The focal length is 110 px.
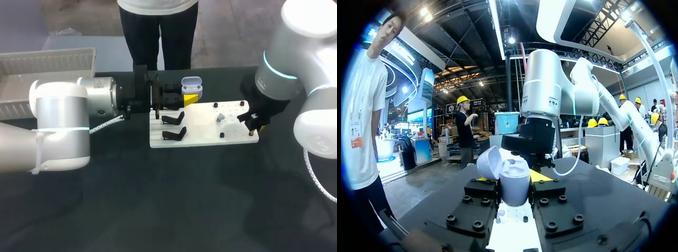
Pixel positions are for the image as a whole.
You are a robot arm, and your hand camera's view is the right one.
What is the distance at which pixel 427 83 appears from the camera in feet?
7.922

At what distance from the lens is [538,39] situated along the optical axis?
262.9 cm

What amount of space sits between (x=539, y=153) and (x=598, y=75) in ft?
16.301

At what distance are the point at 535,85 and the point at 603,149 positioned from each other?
1.984 m

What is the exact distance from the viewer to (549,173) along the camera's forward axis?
440 mm

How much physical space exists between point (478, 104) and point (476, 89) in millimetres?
987

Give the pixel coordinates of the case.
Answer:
(513, 176)

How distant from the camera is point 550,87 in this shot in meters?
0.221

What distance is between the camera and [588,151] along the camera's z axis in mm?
1918

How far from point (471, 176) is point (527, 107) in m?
0.423

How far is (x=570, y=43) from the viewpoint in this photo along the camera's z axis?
2.041 m

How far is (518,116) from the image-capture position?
1599mm

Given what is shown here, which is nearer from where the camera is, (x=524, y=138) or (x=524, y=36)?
(x=524, y=138)

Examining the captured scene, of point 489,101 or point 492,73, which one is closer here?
point 492,73

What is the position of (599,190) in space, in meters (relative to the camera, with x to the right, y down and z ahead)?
(0.259, 0.190, 0.224)

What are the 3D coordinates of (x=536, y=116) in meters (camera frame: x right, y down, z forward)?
(0.046, -0.026, 0.233)

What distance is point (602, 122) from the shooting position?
158.3 centimetres

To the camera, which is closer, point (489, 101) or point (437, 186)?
point (437, 186)
